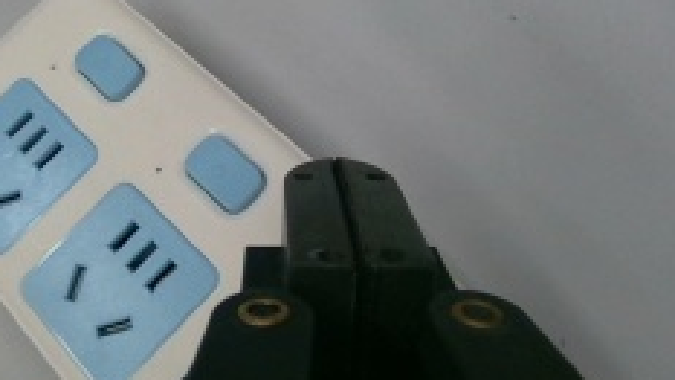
Q: If the image centre were the origin and the x-axis pointed right, would the power strip's x value be positive or negative?
A: negative
Q: For the quickest grab of the power strip, should the gripper parked at the right or left edge of the picture be used?
A: left
Q: Could the gripper sweep through the whole right half of the photo and hit the blue button at (x=224, y=172)?
A: no
